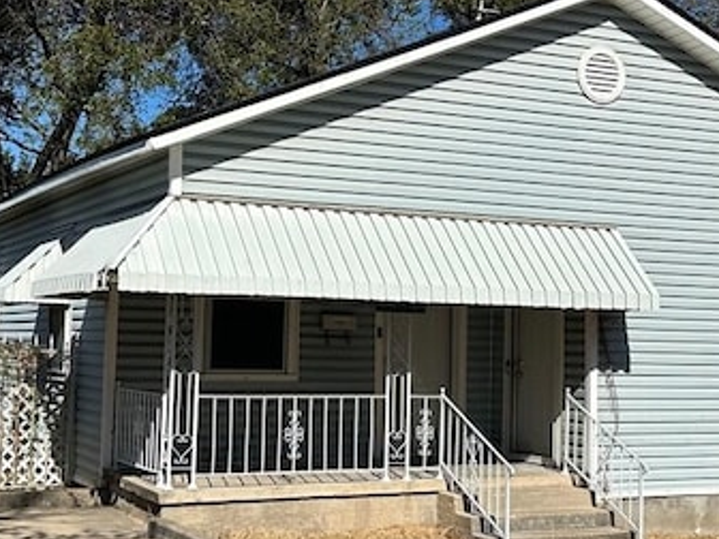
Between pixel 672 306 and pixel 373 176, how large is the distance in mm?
3868

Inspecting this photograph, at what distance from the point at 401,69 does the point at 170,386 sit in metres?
4.02

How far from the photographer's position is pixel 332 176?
12630 millimetres

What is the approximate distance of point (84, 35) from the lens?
24077 mm

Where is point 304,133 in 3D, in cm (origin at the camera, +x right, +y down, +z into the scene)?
(-54, -136, 1249)

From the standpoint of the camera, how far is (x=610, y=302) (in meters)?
12.7

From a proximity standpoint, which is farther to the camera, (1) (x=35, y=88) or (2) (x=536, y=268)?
(1) (x=35, y=88)

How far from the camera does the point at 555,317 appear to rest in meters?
14.1

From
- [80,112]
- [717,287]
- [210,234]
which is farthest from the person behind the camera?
[80,112]

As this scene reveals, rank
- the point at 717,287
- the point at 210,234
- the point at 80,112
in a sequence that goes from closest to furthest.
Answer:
the point at 210,234, the point at 717,287, the point at 80,112

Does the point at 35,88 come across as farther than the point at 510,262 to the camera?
Yes

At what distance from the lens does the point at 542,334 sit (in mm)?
14352

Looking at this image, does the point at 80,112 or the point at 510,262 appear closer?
the point at 510,262

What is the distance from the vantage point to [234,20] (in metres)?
25.8

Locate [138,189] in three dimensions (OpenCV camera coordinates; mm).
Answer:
(-2265, -821, 12830)

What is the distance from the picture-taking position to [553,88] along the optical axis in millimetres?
13650

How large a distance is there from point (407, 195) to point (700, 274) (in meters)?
3.74

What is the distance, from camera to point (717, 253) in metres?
14.3

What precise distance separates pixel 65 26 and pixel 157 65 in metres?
2.11

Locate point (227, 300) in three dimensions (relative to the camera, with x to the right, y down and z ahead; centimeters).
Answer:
(-140, 33, 1331)

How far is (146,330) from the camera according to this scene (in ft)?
43.8

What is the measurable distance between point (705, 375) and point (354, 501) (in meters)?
4.57

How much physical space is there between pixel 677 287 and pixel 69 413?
22.9 ft
